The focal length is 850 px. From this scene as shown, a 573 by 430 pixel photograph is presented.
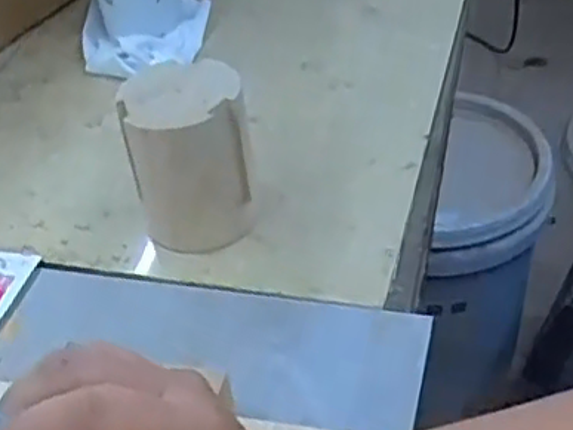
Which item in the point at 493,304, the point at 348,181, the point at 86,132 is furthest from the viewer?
the point at 493,304

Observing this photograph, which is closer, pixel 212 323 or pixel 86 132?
pixel 212 323

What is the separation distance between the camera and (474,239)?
101.6cm

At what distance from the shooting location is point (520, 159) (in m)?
1.07

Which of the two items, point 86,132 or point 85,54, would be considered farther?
point 85,54

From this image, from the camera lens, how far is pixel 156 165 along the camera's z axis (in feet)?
1.67

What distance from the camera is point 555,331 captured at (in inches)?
37.84

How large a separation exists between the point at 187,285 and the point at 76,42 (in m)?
0.34

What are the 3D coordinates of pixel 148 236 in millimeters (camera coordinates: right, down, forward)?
(-92, 14, 564)

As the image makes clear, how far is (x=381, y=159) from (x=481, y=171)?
0.46 metres

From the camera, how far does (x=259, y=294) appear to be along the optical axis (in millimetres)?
522

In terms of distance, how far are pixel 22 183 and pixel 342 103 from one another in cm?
25.3

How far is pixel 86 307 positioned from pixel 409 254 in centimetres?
20.9

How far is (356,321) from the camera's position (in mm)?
499

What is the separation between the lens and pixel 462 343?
1133 mm

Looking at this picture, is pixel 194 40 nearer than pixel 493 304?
Yes

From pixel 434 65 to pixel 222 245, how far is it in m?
0.26

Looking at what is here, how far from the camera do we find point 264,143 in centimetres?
61.2

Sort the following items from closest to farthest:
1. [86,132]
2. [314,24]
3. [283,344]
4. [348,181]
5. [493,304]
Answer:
[283,344] < [348,181] < [86,132] < [314,24] < [493,304]

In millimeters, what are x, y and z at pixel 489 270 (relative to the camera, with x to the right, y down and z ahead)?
(251, 68, 1053)

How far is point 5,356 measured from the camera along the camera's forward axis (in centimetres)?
50.9

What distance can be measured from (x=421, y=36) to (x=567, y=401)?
0.44m

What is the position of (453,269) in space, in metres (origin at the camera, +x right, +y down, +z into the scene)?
(0.201, 0.065, 1.024)
